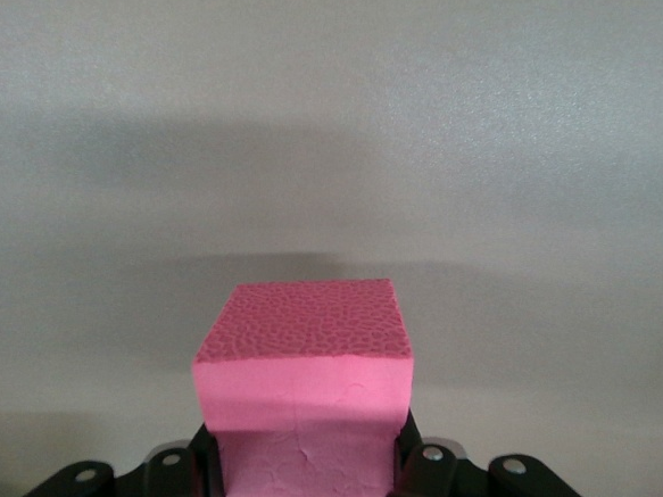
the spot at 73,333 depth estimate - 0.24 meters
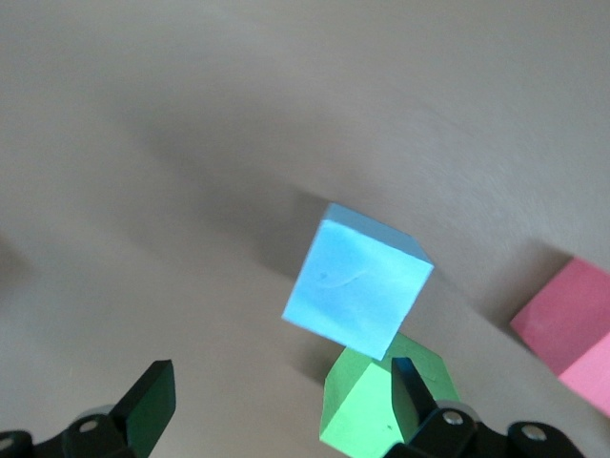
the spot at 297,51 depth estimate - 0.22 meters
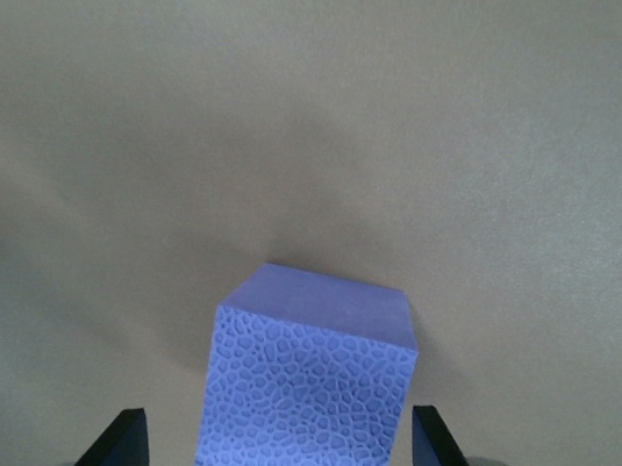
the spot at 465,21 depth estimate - 0.17 meters
